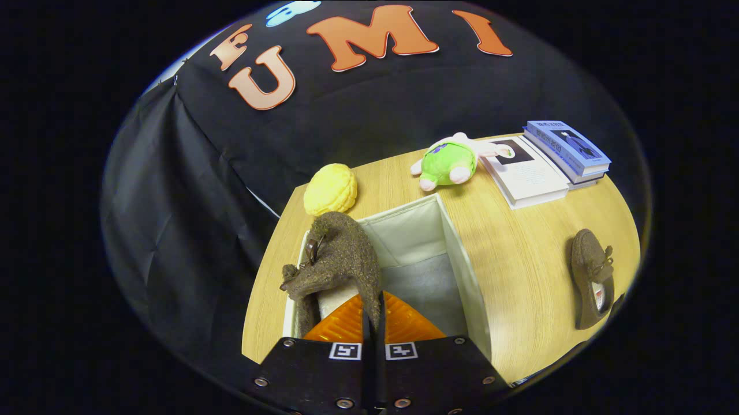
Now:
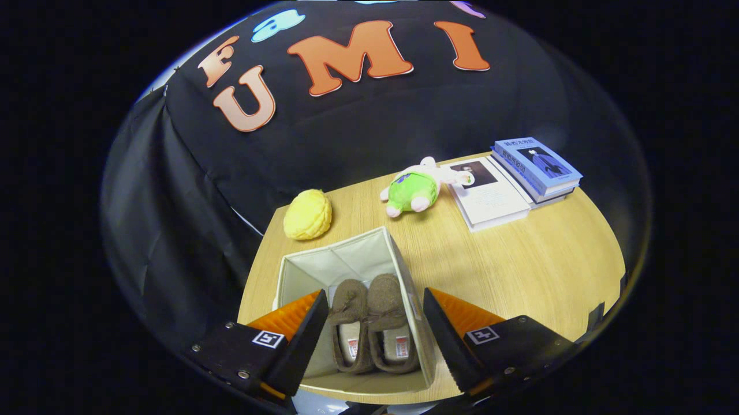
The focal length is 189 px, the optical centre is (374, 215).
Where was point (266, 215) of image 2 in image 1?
[283, 195]
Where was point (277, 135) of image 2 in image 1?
[297, 111]
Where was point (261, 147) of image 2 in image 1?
[280, 124]
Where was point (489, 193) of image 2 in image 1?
[528, 171]
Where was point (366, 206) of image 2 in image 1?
[395, 181]
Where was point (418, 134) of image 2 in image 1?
[446, 112]
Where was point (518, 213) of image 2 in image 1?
[557, 192]
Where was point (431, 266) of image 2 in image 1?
[472, 243]
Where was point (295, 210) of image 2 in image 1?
[316, 184]
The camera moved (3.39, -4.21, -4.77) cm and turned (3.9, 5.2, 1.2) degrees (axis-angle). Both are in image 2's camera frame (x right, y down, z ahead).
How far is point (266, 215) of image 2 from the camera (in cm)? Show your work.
Same point in image 1: (283, 195)
Lens distortion: too large to triangulate
Estimated depth ≈ 99.3 cm
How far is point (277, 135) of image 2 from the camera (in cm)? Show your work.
Same point in image 1: (297, 111)
Lens distortion: too large to triangulate
Estimated depth ≈ 63.7 cm
